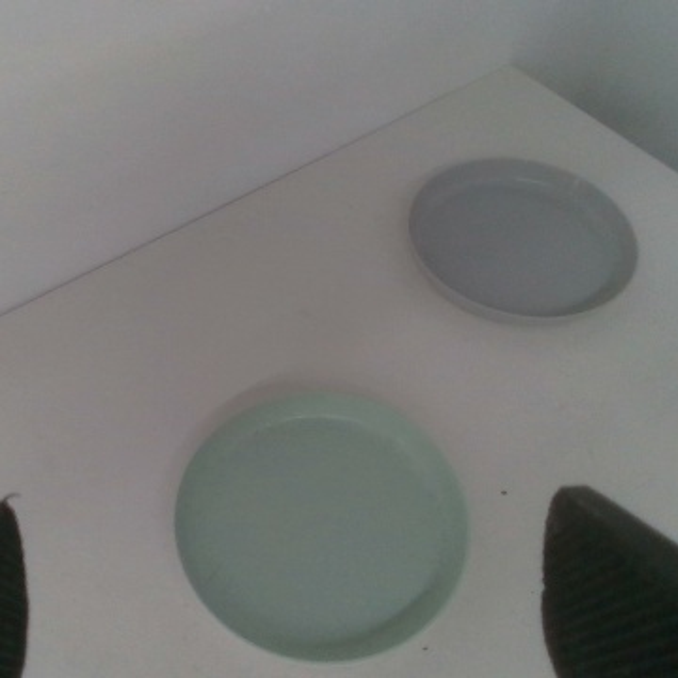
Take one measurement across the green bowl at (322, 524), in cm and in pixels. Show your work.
Actual size ~ 19.0 cm
Edge pixels: (176, 526), (466, 526)
Apparent size = 466 - 176 = 290 px
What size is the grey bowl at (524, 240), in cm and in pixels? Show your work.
Actual size ~ 18.9 cm
Edge pixels: (411, 209), (635, 266)
Apparent size = sqrt((635 - 411)**2 + (266 - 209)**2) = 231 px
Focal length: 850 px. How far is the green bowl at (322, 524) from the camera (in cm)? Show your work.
Distance from the camera = focal length * actual size / apparent size = 850 * 19.0 / 290 = 55.7 cm
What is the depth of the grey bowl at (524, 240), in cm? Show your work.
Distance from the camera = focal length * actual size / apparent size = 850 * 18.9 / 231 = 69.5 cm
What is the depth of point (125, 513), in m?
0.581
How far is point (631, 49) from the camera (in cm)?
91.3
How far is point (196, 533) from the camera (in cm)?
56.2
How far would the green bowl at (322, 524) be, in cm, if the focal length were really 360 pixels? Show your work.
Distance from the camera = focal length * actual size / apparent size = 360 * 19.0 / 290 = 23.6 cm
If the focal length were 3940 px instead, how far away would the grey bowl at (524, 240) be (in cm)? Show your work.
Distance from the camera = focal length * actual size / apparent size = 3940 * 18.9 / 231 = 322.4 cm
